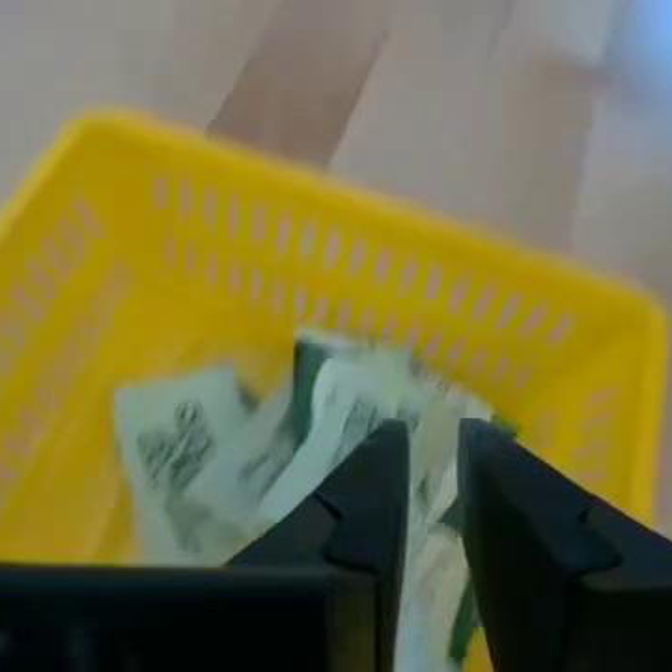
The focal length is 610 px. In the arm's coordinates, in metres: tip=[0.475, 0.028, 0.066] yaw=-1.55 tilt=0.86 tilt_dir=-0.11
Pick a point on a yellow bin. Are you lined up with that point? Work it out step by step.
Yellow bin: at (168, 249)
Spot straight below the gripper: (360, 526)
Offset right in the image ≈ -0.060 m
Offset up in the image ≈ 0.073 m
Image right, in the arm's axes = (cos(yaw), sin(yaw)) = (cos(-1.55), sin(-1.55)) = (0.021, -1.000)
Image up, in the arm's axes = (-sin(yaw), cos(yaw)) = (1.000, 0.021)
Move = offset right × image right + offset up × image up = -0.060 × (0.021, -1.000) + 0.073 × (1.000, 0.021) = (0.072, 0.062) m
Goal = tip + move = (0.475, 0.028) + (0.072, 0.062) = (0.547, 0.090) m
Distance to move = √(0.072² + 0.062²) = 0.095 m
Lined up (within 0.02 m)? 0.095 ≥ 0.02, so no
